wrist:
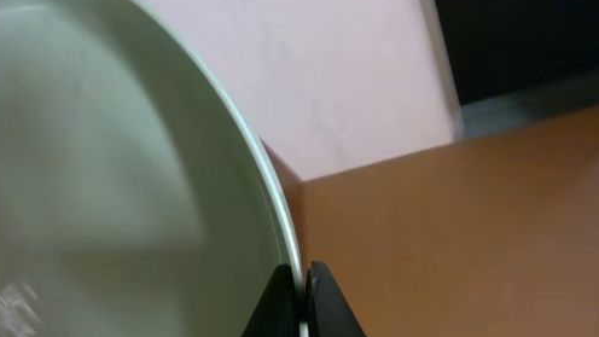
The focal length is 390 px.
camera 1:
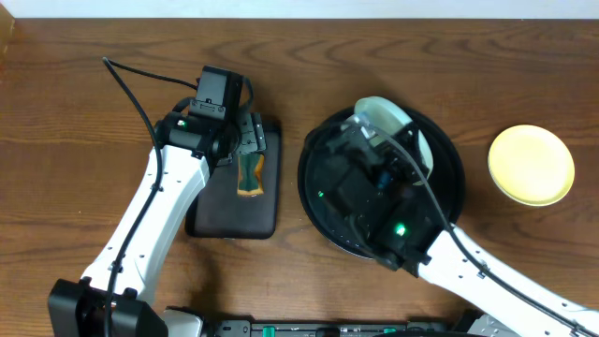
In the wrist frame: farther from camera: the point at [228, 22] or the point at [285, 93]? point at [285, 93]
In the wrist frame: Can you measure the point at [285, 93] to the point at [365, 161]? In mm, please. 282
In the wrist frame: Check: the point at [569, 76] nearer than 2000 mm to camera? yes
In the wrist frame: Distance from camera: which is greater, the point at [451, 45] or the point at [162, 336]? point at [451, 45]
